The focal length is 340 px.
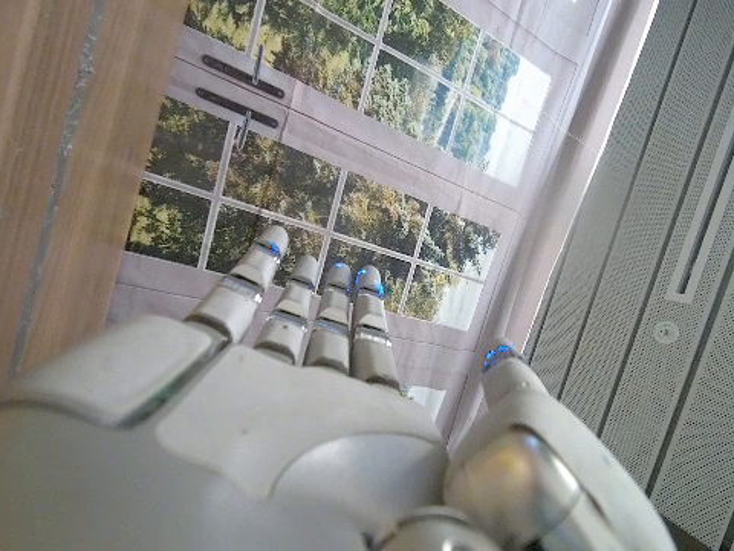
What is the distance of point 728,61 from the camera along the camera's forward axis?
3.790 ft

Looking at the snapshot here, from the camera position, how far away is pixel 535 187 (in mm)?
795

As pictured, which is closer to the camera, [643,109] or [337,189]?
[337,189]

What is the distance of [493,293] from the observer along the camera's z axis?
819 millimetres

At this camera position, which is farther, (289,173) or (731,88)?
(731,88)

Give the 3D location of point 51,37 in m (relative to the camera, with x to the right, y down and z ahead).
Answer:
(-0.216, -0.151, 0.253)

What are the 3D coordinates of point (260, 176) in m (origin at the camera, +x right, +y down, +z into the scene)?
(-0.182, -0.157, 0.608)

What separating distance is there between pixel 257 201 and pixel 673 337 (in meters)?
1.36

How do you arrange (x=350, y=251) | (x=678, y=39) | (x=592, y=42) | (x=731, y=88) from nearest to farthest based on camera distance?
(x=350, y=251)
(x=592, y=42)
(x=731, y=88)
(x=678, y=39)

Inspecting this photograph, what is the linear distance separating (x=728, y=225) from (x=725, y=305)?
0.24 metres

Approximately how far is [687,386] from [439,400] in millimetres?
875

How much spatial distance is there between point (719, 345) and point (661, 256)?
0.33 meters

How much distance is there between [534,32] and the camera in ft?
2.37

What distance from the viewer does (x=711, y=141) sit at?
1.14 m

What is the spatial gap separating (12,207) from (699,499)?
1.56m

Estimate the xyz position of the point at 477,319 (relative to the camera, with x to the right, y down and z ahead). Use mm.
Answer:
(272, 99, 820)

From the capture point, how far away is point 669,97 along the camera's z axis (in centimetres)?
129.8

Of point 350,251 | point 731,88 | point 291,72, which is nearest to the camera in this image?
point 291,72

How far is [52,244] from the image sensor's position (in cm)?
32.8

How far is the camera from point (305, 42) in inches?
23.46

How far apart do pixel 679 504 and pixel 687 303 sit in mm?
582

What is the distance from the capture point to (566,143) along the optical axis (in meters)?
0.79

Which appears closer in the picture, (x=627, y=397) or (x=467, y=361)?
(x=467, y=361)
